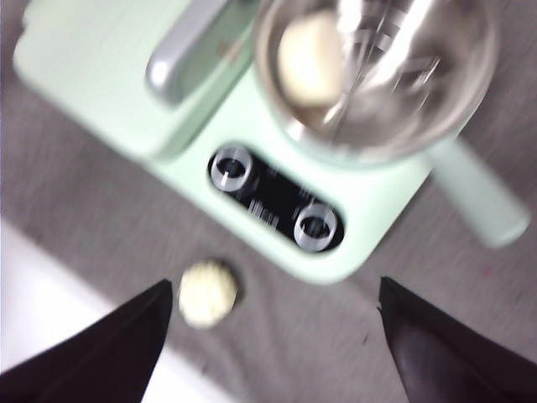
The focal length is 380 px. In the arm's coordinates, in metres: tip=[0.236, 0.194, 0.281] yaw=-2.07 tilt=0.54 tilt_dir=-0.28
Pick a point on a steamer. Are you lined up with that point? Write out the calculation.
Steamer: pixel (382, 126)
Where the gripper would land: (304, 271)
Error right in the picture: about 0.058 m
Error up in the picture: about 0.105 m
Picture right, in the arm's axes = (cos(yaw), sin(yaw)) = (cos(-2.07), sin(-2.07)) = (-0.479, -0.878)
Picture up, in the arm's axes = (-sin(yaw), cos(yaw)) = (0.878, -0.479)
Move = error right * picture right + error up * picture up = 0.058 * (-0.479, -0.878) + 0.105 * (0.878, -0.479) = (0.064, -0.101) m
Target = tip + move = (0.236, 0.194) + (0.064, -0.101) = (0.300, 0.093) m
Distance to move = sqrt(0.064^2 + (-0.101)^2) = 0.120 m
Lined up (within 0.02 m)? 0.120 >= 0.02, so no
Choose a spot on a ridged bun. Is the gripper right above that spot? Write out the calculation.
Ridged bun: pixel (208, 292)
Where the gripper would land: (304, 271)
Error right in the picture: about -0.090 m
Error up in the picture: about -0.022 m
Picture right, in the arm's axes = (cos(yaw), sin(yaw)) = (cos(-2.07), sin(-2.07)) = (-0.479, -0.878)
Picture up, in the arm's axes = (-sin(yaw), cos(yaw)) = (0.878, -0.479)
Move = error right * picture right + error up * picture up = -0.090 * (-0.479, -0.878) + (-0.022) * (0.878, -0.479) = (0.024, 0.090) m
Target = tip + move = (0.236, 0.194) + (0.024, 0.090) = (0.260, 0.284) m
Distance to move = sqrt(0.024^2 + 0.090^2) = 0.093 m
Lined up (within 0.02 m)? 0.093 >= 0.02, so no
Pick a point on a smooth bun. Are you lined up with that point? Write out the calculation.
Smooth bun: pixel (310, 59)
Where the gripper would land: (304, 271)
Error right in the picture: about 0.008 m
Error up in the picture: about 0.147 m
Picture right, in the arm's axes = (cos(yaw), sin(yaw)) = (cos(-2.07), sin(-2.07)) = (-0.479, -0.878)
Picture up, in the arm's axes = (-sin(yaw), cos(yaw)) = (0.878, -0.479)
Move = error right * picture right + error up * picture up = 0.008 * (-0.479, -0.878) + 0.147 * (0.878, -0.479) = (0.125, -0.077) m
Target = tip + move = (0.236, 0.194) + (0.125, -0.077) = (0.361, 0.117) m
Distance to move = sqrt(0.125^2 + (-0.077)^2) = 0.147 m
Lined up (within 0.02 m)? 0.147 >= 0.02, so no
